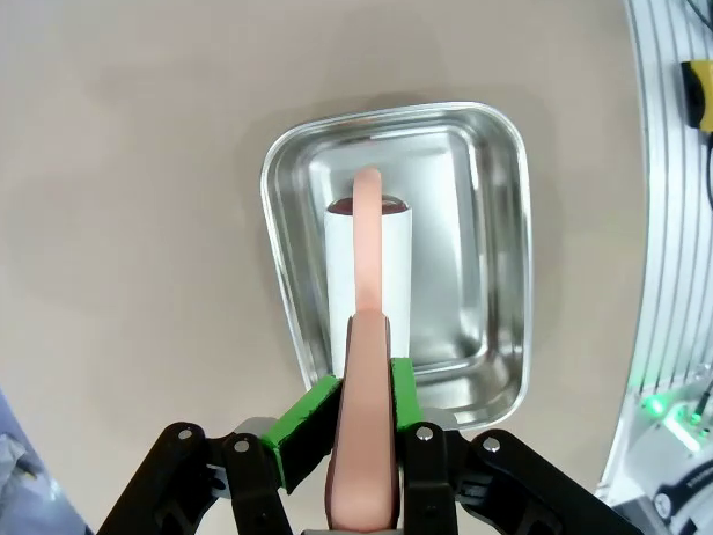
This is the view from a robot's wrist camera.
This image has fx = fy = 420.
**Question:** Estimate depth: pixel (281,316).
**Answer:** Roughly 27.4 cm from the viewpoint.

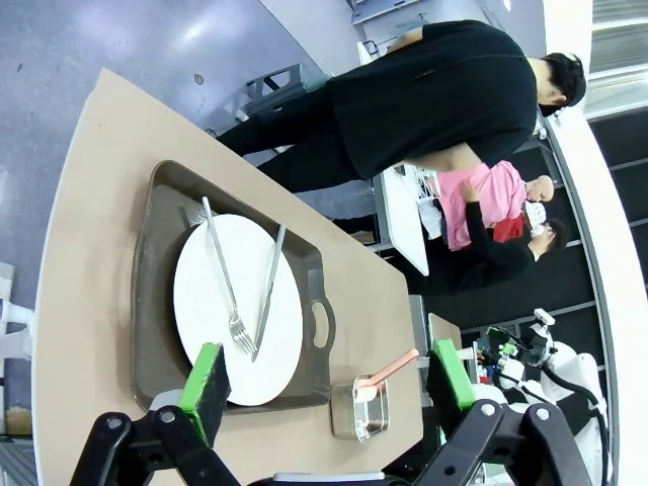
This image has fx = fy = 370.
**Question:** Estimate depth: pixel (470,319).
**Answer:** Roughly 358.4 cm from the viewpoint.

